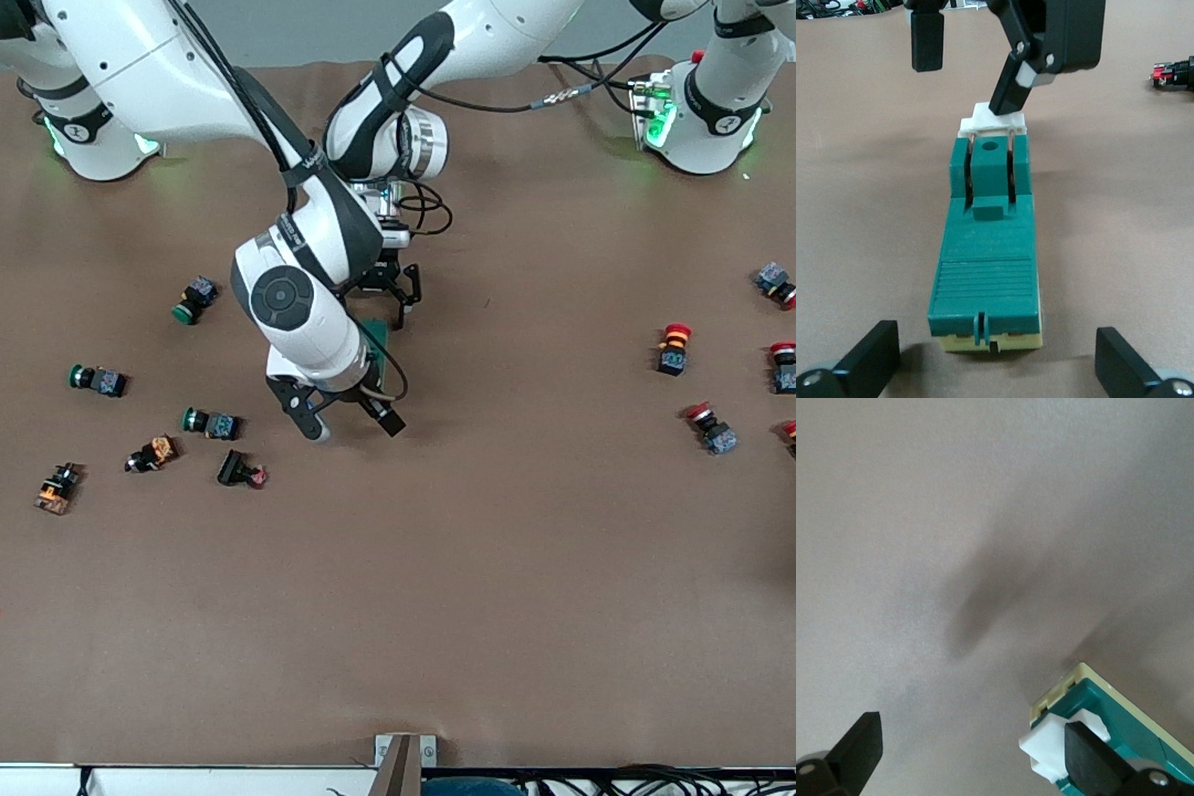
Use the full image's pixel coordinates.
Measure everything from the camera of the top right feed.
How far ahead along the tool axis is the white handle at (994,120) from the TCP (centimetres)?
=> Ignoring sideways offset, the white handle at (994,120) is ahead of the fingertips along the approach axis by 4.4 centimetres.
